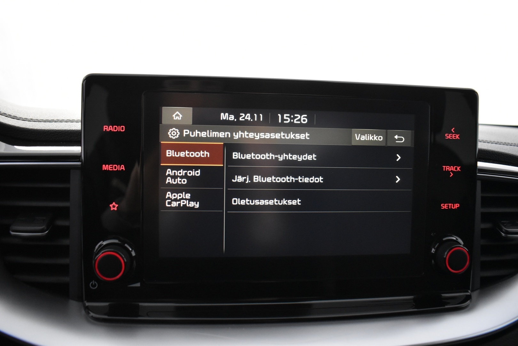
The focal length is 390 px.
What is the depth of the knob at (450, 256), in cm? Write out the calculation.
Endpoints: (435, 256), (469, 256)
True size: about 2.4 cm
Size in pixels = 469 - 435 = 34 px
Depth = focal length * true size / size in pixels = 390 * 2.4 / 34 = 27.5 cm
